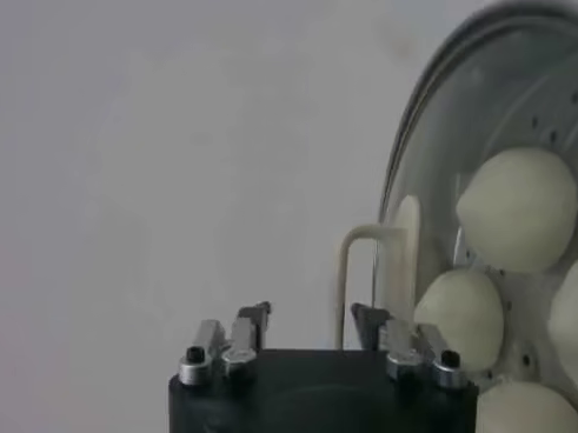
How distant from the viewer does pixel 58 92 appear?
552mm

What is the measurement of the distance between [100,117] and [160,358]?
34.5 centimetres

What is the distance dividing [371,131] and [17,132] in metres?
0.501

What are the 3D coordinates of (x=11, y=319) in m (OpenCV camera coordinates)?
(-0.379, 0.140, 0.530)

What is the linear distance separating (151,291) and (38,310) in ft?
0.515

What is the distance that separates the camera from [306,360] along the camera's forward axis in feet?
0.525

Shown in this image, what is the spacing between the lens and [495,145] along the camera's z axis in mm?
274

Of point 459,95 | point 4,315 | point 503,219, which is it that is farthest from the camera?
point 4,315

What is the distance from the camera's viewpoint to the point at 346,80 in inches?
22.03

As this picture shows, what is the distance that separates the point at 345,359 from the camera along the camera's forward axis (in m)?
0.162

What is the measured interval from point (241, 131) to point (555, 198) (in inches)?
16.57

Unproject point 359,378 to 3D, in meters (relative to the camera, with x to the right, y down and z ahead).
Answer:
(0.027, 0.062, 0.148)

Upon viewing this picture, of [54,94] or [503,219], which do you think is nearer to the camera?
[503,219]

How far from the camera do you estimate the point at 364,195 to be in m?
0.549

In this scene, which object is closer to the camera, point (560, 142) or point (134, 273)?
point (560, 142)

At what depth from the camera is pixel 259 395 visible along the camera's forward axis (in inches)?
5.36

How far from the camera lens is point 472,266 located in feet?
1.004
